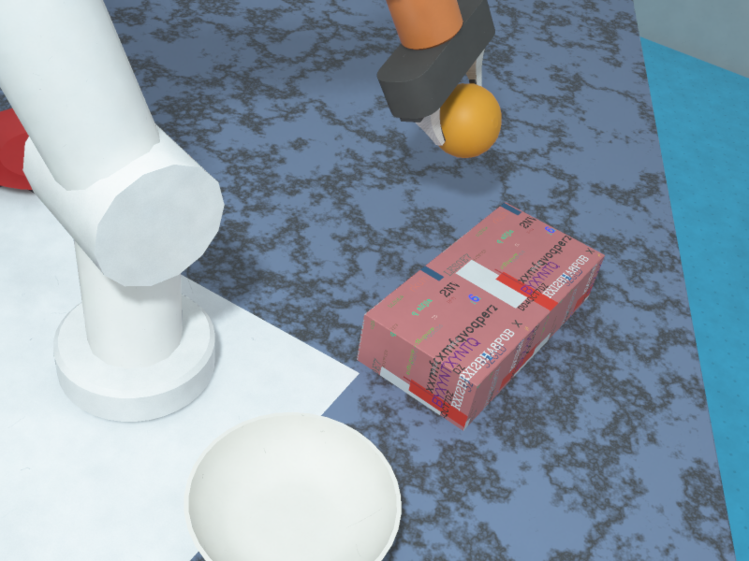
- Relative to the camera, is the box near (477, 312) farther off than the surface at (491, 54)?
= No.
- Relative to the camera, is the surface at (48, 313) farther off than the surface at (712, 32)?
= No.
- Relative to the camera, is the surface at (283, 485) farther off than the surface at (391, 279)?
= No.
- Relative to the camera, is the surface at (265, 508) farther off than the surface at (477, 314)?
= No.
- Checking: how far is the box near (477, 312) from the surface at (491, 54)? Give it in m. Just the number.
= 0.594
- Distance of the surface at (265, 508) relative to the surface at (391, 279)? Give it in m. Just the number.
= 0.278
